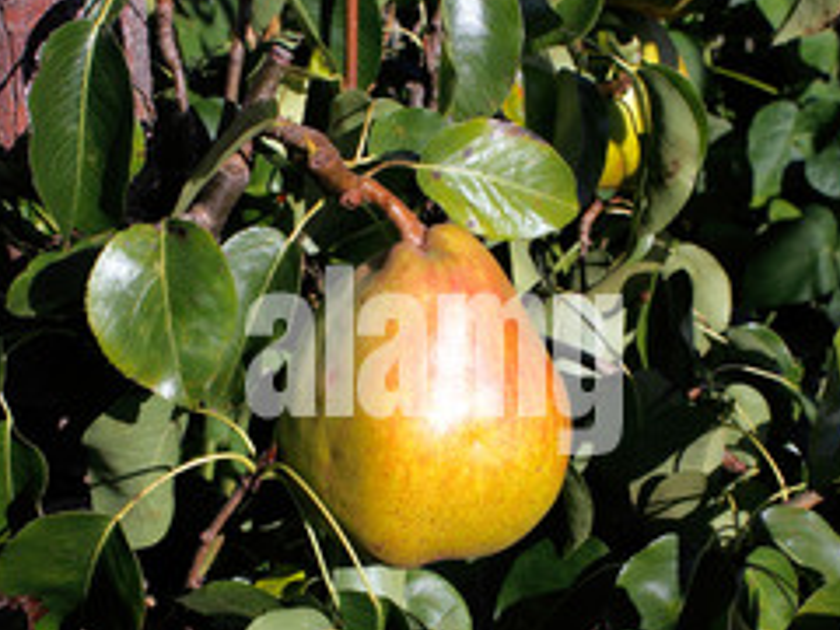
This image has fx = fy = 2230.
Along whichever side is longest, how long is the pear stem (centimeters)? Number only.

5.5

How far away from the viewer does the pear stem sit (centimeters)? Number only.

61.9

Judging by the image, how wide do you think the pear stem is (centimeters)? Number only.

0.8

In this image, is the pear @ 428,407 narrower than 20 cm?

Yes.

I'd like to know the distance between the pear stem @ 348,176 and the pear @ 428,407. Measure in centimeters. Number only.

6.8

